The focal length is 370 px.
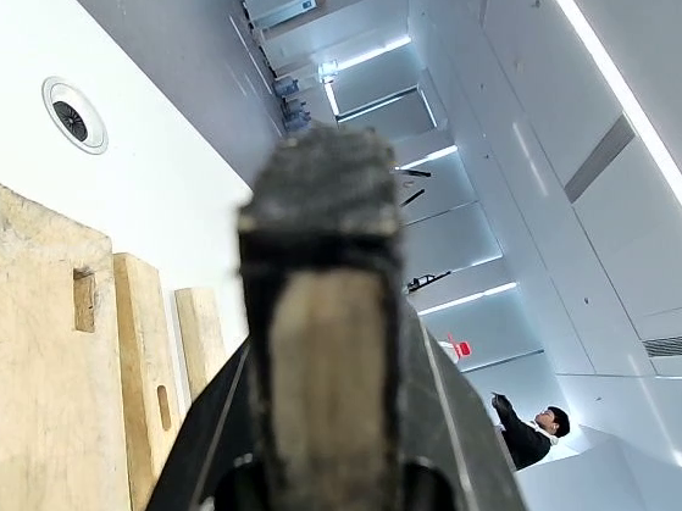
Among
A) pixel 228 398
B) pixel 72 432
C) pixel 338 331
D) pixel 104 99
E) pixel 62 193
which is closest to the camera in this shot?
pixel 338 331

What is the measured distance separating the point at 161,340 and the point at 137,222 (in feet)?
0.384

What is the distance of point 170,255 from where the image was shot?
0.359 m

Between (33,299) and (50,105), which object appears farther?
(50,105)

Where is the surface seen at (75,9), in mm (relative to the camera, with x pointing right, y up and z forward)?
(-236, 219, 345)

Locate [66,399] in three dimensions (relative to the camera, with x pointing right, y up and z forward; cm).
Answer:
(-13.4, -7.0, 18.0)

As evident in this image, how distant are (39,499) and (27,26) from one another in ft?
1.034

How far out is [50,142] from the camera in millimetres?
267

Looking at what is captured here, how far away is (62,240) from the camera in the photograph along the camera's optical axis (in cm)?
21.4

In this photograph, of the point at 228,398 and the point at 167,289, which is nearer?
the point at 228,398

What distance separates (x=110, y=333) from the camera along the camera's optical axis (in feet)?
0.730

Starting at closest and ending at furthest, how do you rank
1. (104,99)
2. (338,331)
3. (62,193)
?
1. (338,331)
2. (62,193)
3. (104,99)

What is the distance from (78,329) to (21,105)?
0.161 m

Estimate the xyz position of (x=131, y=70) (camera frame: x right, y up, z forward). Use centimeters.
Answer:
(-21.9, 19.3, 40.6)

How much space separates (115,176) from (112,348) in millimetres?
168

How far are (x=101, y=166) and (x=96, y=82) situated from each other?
0.089 metres

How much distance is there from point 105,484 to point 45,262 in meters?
0.118

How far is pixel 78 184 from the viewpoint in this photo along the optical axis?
0.280 m

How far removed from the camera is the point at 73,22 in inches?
13.31

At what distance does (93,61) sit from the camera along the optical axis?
347 mm

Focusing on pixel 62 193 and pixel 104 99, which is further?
pixel 104 99

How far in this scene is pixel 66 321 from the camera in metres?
0.197

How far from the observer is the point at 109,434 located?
19.5 centimetres
